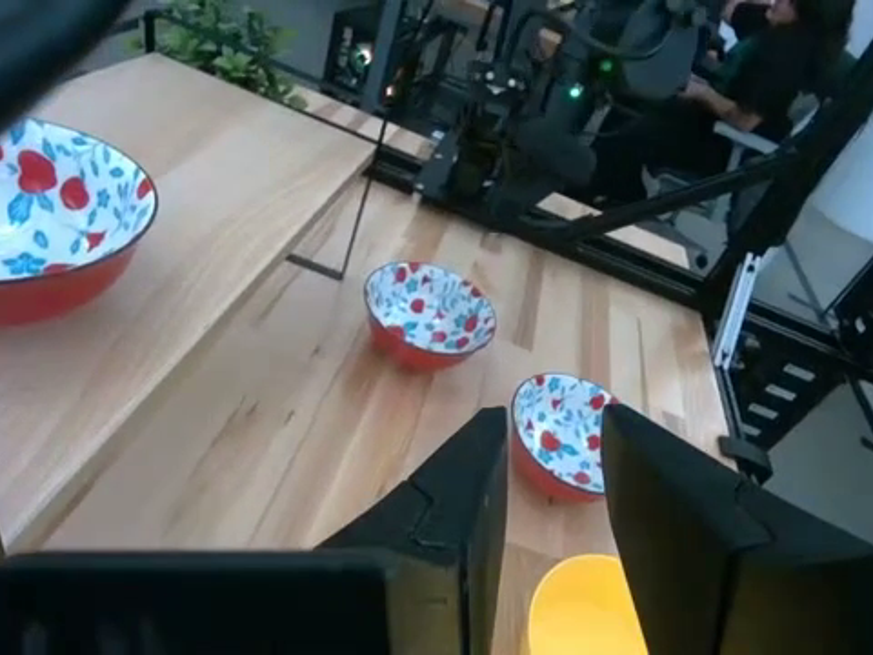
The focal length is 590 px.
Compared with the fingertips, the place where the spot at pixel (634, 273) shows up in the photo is higher.
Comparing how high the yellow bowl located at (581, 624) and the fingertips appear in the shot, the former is lower.
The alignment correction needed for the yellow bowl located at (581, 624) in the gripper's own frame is 4 cm right and 27 cm down.
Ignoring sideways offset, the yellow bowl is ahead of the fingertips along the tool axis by 21 cm.
